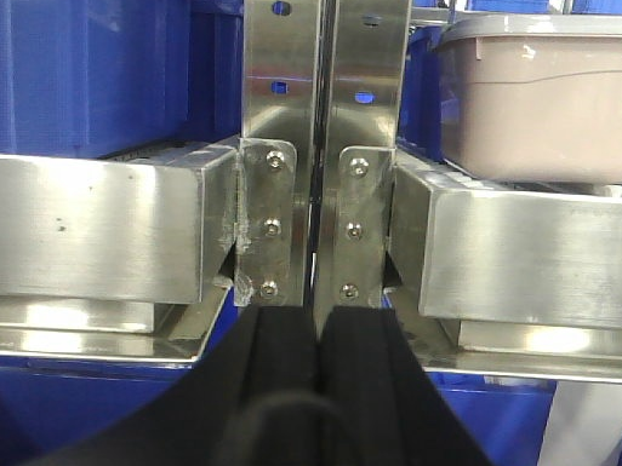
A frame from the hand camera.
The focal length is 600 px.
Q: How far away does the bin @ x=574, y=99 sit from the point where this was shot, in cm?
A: Approximately 52 cm.
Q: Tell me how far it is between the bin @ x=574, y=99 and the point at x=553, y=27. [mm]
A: Approximately 66 mm.
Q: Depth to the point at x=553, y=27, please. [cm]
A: Approximately 50 cm.
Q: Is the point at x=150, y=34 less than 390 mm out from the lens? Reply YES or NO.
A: NO.
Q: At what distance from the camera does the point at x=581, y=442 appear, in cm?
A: Approximately 90 cm.
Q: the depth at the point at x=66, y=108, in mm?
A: Approximately 387 mm.
